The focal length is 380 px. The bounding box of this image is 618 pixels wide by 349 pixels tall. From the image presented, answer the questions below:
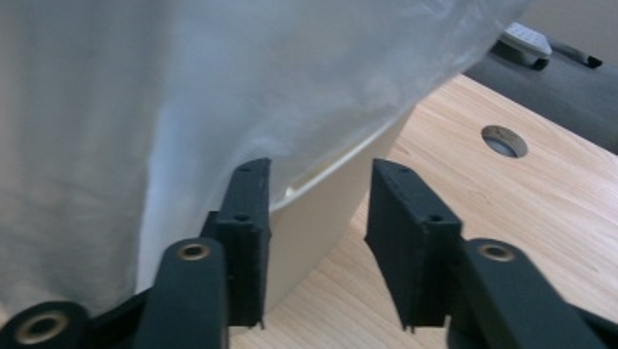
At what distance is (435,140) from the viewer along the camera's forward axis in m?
0.395

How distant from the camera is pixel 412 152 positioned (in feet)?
1.230

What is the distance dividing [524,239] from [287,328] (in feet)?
0.711

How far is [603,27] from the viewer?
1.206 metres

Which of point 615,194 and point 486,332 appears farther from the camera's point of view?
point 615,194

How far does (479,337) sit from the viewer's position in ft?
0.219

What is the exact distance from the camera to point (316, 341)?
0.241 metres

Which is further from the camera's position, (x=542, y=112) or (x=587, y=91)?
(x=587, y=91)

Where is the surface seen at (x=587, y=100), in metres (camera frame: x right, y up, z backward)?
(1.188, 0.318, -1.676)

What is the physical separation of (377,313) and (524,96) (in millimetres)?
1652

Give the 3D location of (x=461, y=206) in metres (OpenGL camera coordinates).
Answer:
(0.133, -0.028, -0.340)

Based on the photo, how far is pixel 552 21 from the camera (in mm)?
1282

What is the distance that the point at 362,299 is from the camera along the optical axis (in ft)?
0.872

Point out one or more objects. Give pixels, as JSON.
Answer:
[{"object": "bag", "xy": [182, 61]}]

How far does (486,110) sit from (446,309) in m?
0.419

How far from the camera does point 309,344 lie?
239mm

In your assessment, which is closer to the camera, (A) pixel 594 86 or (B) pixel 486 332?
(B) pixel 486 332

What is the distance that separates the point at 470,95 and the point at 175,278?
1.537 feet
